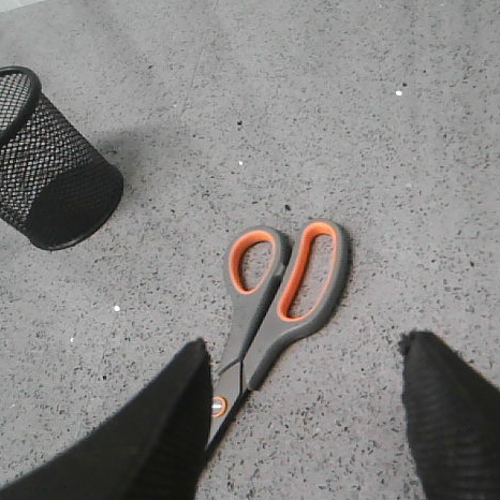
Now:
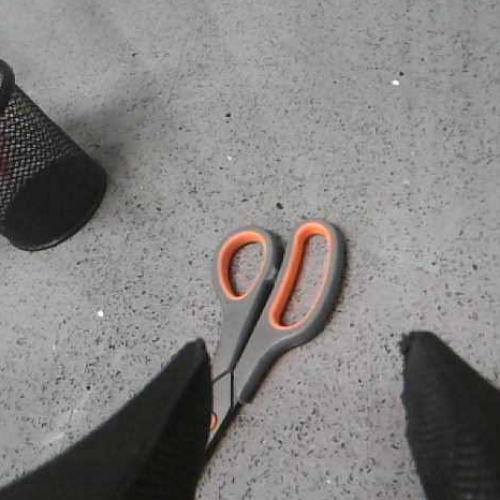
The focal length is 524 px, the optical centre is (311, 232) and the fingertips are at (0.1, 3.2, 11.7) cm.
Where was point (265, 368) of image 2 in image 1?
[272, 358]
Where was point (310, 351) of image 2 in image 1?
[316, 342]
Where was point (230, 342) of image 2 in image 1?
[240, 334]
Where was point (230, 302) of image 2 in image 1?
[240, 296]
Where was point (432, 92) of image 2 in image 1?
[434, 102]
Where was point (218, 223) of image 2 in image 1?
[229, 224]
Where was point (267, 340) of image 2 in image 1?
[275, 331]
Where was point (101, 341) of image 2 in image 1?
[117, 334]
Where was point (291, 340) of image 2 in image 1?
[298, 331]
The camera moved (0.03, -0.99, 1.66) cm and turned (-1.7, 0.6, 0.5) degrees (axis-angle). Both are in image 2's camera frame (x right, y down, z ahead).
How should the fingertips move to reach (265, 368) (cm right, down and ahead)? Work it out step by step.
Match in image 1: (272, 358)
Lens distortion: small
With the camera's turn undone = (272, 358) rotated by (1.7, -0.6, -0.5) degrees = (268, 342)
Shift in y = 342 - 368 = -26 px
Pixels from centre = 342 - 232 = 110 px
Depth = (focal length * move down - pixels from centre * move ahead) / shift = (524 * (-0.99) - 110 * 1.66) / (-26) = (-518.76 - 182.6) / (-26) = -701.36 / (-26) = 27.0 cm
Right of the camera = (x - centre x) * depth / focal length = (265 - 311) * 27.0 / 524 = -2.4 cm
Down from the camera = (y - centre y) * depth / focal length = (368 - 232) * 27.0 / 524 = 7.0 cm
From the fingertips = (right, down, depth) - fingertips = (-2.4, 7.0, 27.0) - (0.1, 3.2, 11.7) = (-2.5, 3.8, 15.3) cm
Between the fingers? no
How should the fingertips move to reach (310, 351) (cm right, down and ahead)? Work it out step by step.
Match in image 1: (316, 342)
Lens distortion: small
With the camera's turn undone = (316, 342) rotated by (1.7, -0.6, -0.5) degrees = (311, 326)
Shift in y = 326 - 351 = -25 px
Pixels from centre = 326 - 232 = 94 px
Depth = (focal length * move down - pixels from centre * move ahead) / shift = (524 * (-0.99) - 94 * 1.66) / (-25) = (-518.76 - 156.04) / (-25) = -674.8 / (-25) = 27.0 cm
Right of the camera = (x - centre x) * depth / focal length = (310 - 311) * 27.0 / 524 = -0.1 cm
Down from the camera = (y - centre y) * depth / focal length = (351 - 232) * 27.0 / 524 = 6.1 cm
From the fingertips = (right, down, depth) - fingertips = (-0.1, 6.1, 27.0) - (0.1, 3.2, 11.7) = (-0.2, 2.9, 15.3) cm
Between the fingers? no
